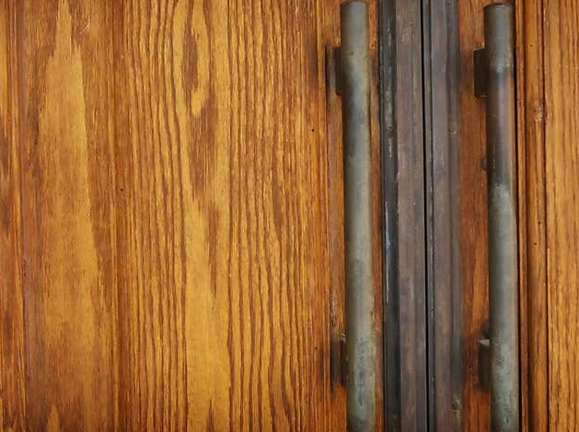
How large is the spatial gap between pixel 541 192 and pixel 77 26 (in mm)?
434

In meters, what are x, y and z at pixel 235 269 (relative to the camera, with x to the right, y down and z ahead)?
(-0.05, 0.05, 0.50)

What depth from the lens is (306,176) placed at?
1.66 feet

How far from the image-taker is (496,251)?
1.56 ft

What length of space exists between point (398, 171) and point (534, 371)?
0.70ft

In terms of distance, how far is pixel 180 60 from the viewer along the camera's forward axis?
51cm

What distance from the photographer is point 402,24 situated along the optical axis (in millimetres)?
504

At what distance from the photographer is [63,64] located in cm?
50

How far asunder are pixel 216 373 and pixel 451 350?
213 mm

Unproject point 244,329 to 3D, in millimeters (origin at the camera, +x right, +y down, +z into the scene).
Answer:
(-41, 102, 505)

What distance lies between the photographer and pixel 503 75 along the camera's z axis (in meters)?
0.47

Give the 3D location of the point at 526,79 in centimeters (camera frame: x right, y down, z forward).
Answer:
(21, -12, 50)

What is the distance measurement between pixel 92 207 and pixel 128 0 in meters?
0.19

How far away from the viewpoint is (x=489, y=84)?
0.48 metres

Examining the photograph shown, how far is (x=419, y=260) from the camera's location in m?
0.50

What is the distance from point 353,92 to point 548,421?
34 centimetres

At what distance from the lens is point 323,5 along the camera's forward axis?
20.1 inches

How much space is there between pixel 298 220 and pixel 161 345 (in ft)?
0.55
